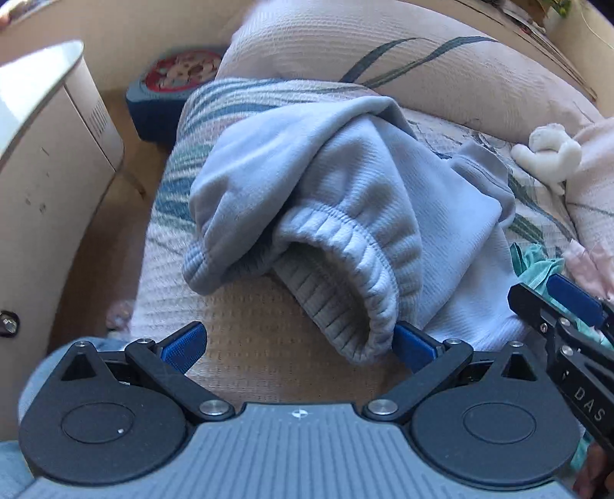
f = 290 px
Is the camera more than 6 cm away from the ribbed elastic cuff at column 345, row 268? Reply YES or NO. YES
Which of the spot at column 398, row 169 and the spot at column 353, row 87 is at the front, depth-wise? spot at column 398, row 169
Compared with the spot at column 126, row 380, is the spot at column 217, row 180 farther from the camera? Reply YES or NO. YES
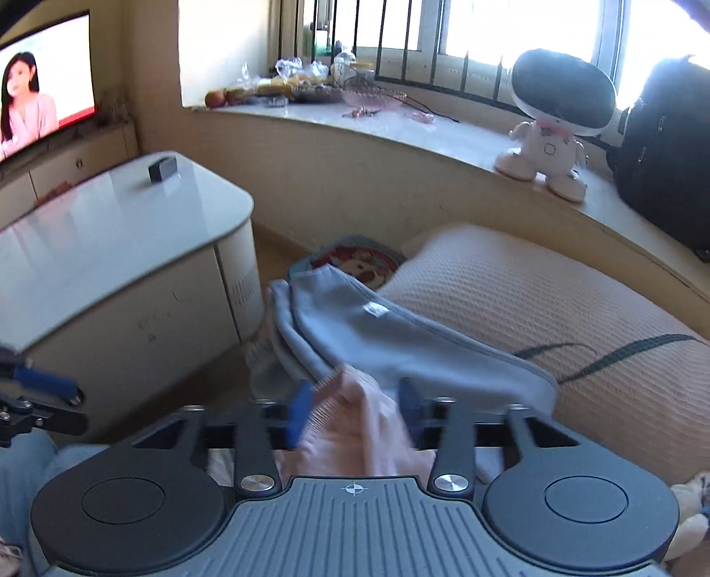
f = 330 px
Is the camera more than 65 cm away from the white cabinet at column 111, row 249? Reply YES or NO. NO
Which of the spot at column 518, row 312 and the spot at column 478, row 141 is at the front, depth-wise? spot at column 518, row 312
